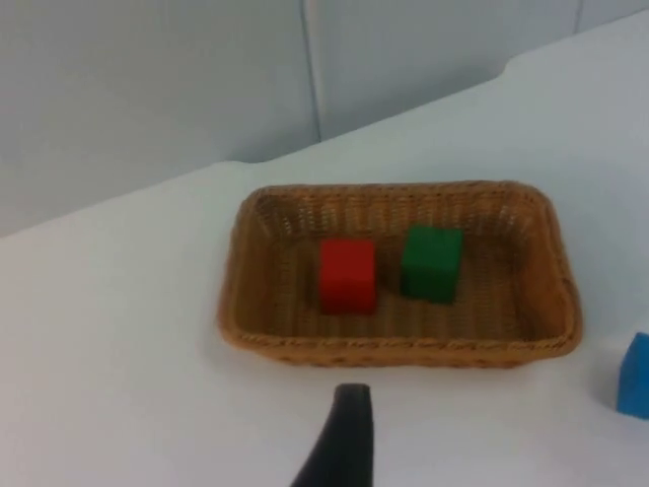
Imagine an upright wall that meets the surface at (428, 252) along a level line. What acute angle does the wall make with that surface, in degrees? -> 89 degrees
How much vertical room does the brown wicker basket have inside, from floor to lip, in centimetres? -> 5.6 cm
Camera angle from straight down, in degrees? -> 43 degrees
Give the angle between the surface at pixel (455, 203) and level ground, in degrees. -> 74 degrees
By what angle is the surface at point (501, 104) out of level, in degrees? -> 0 degrees
